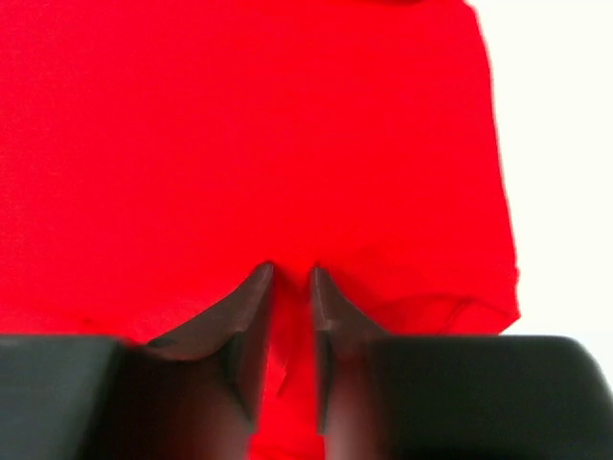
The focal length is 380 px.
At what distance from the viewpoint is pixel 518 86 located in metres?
0.207

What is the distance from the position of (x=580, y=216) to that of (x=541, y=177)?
0.031 metres

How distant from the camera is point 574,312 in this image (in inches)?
8.57

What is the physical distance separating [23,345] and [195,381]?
22 millimetres

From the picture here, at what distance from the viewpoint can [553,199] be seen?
0.212 meters

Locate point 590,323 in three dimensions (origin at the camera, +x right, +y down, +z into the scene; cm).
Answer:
(16.6, 5.1, 21.7)

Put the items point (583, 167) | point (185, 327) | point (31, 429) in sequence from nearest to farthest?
point (31, 429) < point (185, 327) < point (583, 167)

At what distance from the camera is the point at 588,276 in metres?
0.214

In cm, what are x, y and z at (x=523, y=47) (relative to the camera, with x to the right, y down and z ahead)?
(12.0, -10.4, 20.5)

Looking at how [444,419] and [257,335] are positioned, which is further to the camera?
[257,335]

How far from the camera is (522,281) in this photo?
22.0 cm

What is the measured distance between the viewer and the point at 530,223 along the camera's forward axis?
0.215 metres

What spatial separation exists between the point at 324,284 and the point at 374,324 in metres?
0.035

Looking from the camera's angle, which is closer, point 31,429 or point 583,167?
point 31,429

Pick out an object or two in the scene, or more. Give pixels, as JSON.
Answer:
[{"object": "red cloth", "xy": [240, 126]}]

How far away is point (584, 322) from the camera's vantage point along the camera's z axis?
8.56 inches

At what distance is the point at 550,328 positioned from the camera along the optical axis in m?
0.221
